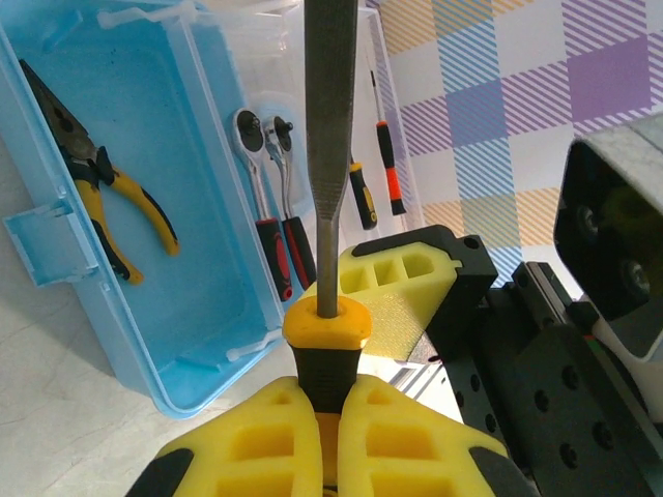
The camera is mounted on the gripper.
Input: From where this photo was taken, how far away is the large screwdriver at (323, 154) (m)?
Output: 0.070 meters
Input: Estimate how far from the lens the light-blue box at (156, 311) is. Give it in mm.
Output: 325 millimeters
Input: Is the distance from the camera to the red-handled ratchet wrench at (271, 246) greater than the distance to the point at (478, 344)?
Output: Yes
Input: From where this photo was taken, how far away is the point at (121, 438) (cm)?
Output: 30.1 centimeters
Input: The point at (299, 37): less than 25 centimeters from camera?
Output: No
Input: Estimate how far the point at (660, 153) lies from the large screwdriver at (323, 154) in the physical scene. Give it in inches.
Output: 2.7 inches
